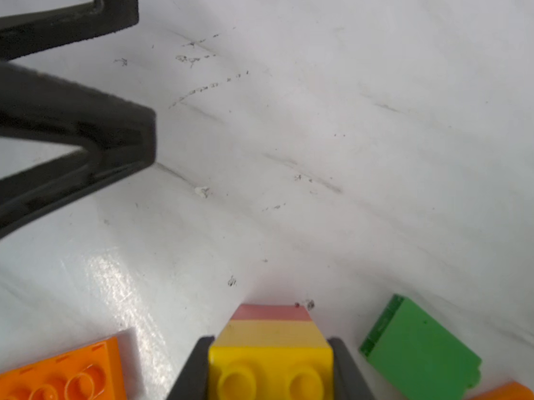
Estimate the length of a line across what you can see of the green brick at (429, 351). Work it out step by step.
True size: about 3.1 cm
Opposite edges: (398, 389), (447, 331)
Size in the image = sqrt((447 - 398)^2 + (389 - 331)^2) = 76 px
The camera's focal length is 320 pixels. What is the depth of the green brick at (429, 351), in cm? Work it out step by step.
Depth = focal length * true size / size in the image = 320 * 3.1 / 76 = 13.1 cm
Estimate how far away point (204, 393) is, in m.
0.074
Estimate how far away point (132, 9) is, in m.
0.119
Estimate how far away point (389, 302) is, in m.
0.152
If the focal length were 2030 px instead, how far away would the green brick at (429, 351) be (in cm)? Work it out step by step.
Depth = focal length * true size / size in the image = 2030 * 3.1 / 76 = 82.8 cm
